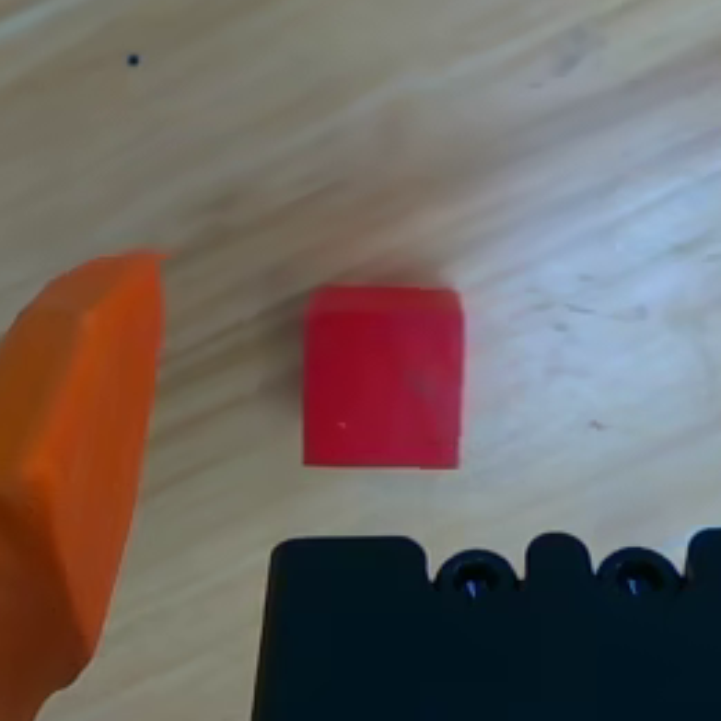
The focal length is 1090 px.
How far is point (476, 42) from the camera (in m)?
0.305
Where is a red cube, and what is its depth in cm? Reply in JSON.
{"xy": [382, 374], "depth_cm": 26.8}
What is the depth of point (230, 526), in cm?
31.6
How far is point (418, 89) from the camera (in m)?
0.306
